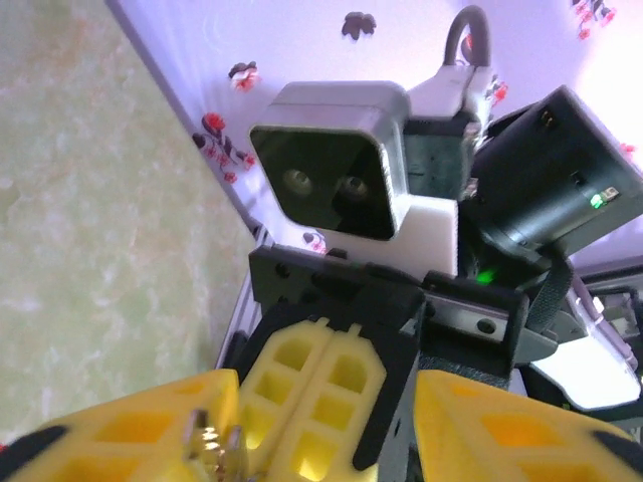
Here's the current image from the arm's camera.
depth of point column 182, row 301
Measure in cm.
45.0 centimetres
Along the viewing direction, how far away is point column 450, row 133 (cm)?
10.1 centimetres
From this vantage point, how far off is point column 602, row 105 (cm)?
54.0 centimetres
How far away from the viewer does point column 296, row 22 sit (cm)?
49.7 centimetres
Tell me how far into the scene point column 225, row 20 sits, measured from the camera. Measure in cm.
49.9 centimetres
